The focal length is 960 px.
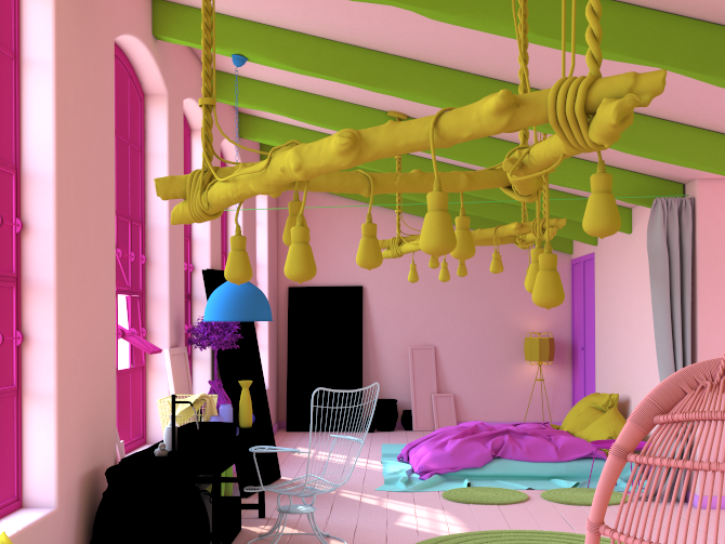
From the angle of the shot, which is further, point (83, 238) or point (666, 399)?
point (83, 238)

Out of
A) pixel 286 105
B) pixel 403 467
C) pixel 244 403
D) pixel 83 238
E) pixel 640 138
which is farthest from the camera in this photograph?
pixel 403 467

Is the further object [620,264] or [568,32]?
[620,264]

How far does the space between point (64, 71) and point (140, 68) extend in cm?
223

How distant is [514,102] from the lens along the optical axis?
2503 mm

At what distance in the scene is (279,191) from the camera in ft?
10.2

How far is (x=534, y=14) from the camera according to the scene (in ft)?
16.7

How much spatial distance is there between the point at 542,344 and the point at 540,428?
9.94ft

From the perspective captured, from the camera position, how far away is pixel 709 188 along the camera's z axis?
8.71m

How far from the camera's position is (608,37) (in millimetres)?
5066

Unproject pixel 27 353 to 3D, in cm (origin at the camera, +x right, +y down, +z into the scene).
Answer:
(-179, 43, 505)

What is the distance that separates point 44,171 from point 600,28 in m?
3.46

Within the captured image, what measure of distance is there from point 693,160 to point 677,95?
0.77m

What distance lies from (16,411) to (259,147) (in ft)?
27.4

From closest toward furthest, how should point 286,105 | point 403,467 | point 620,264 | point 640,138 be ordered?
point 640,138
point 286,105
point 403,467
point 620,264

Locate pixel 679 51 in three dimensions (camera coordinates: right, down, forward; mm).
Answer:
(1617, -1126, 5051)

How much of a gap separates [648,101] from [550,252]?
749 mm

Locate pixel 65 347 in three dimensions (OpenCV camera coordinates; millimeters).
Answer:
(-1624, 413, 5165)

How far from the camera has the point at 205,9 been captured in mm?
3592

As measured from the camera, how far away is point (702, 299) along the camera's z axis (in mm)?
8667

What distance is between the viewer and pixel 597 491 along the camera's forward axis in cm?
253

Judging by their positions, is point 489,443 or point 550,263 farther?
point 489,443

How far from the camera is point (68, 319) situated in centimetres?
523
